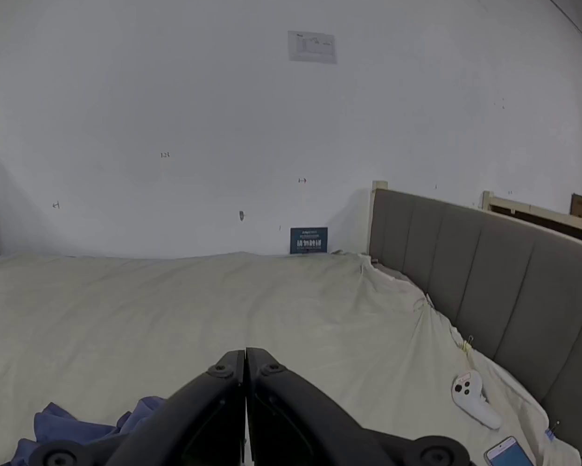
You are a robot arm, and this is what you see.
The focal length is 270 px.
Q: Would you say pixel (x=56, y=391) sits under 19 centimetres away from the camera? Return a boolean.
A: False
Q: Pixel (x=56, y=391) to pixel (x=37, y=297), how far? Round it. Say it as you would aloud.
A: Forty-nine centimetres
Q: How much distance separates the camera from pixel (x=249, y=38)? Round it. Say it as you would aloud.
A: Ninety-eight centimetres
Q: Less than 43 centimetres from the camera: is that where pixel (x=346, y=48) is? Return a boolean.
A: False
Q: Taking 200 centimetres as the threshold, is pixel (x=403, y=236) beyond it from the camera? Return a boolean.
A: False
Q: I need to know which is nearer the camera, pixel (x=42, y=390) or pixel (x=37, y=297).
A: Pixel (x=42, y=390)
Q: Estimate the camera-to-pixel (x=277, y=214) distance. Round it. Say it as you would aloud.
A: One hundred nineteen centimetres
